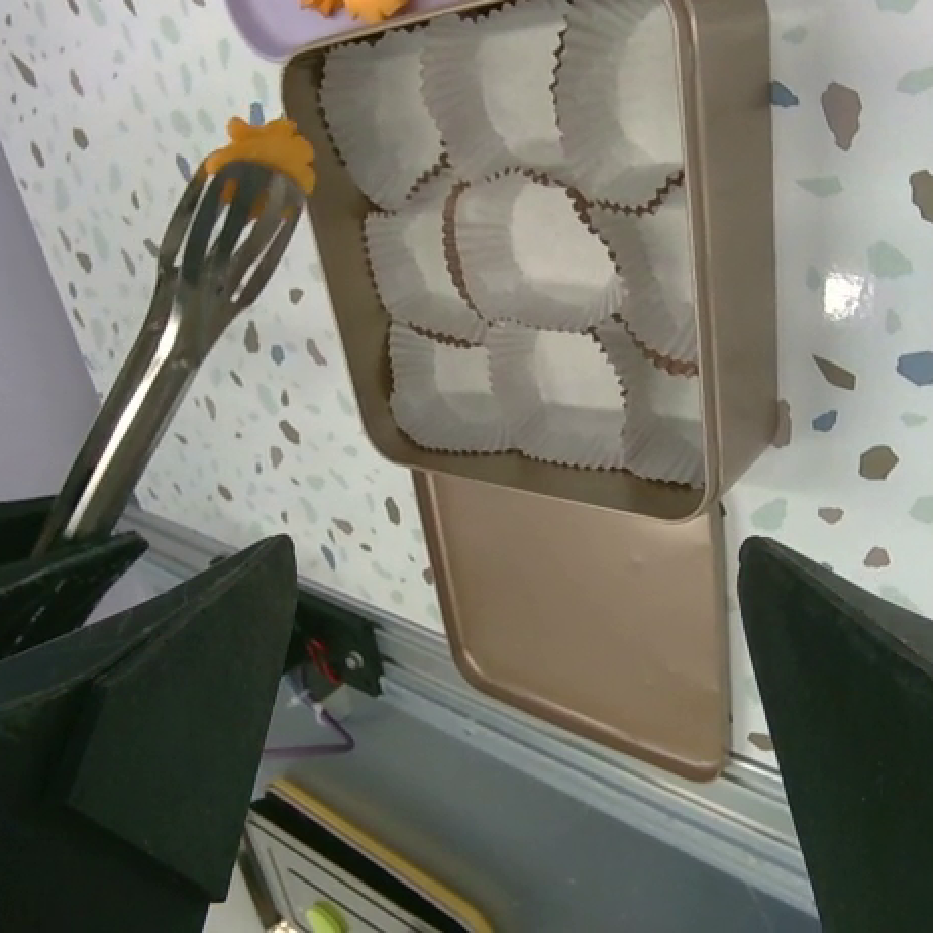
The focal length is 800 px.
If air were blown at the purple tray near x=271, y=19 from the outside inward toward the photo's middle, which way would the purple tray near x=271, y=19 be pushed, left or right?

Right

Suppose the slotted metal tong was the goal and the gripper had been traveling to the left as the camera sees it. Has it stopped short or overshot?

Stopped short

If the camera swivels sideways, in which direction, right or left, is the slotted metal tong lost before it is ever centred?

Right

